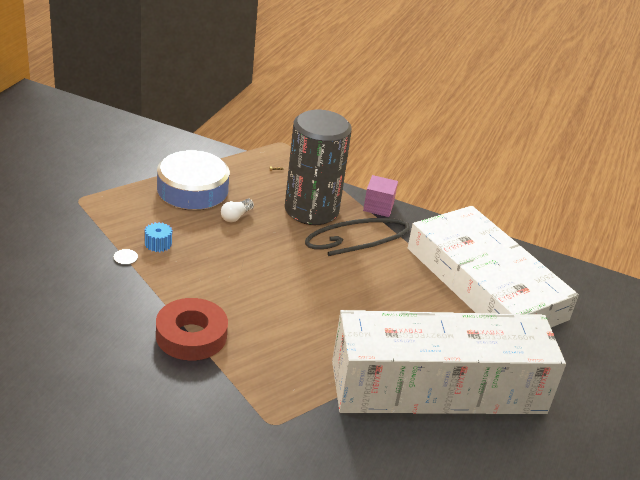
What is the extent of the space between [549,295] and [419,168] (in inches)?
72.41

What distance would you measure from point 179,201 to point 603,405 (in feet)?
1.687

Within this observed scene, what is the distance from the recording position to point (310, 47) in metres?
3.376

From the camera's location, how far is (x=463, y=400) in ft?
2.794

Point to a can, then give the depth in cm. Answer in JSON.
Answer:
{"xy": [192, 180], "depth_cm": 106.4}

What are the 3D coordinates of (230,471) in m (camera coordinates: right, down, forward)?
(-0.076, 0.197, 0.780)

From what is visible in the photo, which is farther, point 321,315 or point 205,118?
point 205,118

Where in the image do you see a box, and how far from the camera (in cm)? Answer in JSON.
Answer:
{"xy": [445, 363], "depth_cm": 82.0}

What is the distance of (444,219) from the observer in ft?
3.454

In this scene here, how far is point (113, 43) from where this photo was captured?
2364mm

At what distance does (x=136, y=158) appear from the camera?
115.3 cm

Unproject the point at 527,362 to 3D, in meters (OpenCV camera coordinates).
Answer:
(0.187, 0.111, 0.830)

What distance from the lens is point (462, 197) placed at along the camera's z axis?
2676 mm

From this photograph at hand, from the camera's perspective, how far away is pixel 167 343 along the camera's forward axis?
0.875 metres

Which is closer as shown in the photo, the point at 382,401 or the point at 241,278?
the point at 382,401

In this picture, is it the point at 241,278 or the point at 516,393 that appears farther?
the point at 241,278

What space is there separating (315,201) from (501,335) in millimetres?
296

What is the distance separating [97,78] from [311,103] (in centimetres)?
81.4

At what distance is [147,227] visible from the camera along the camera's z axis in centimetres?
100.9
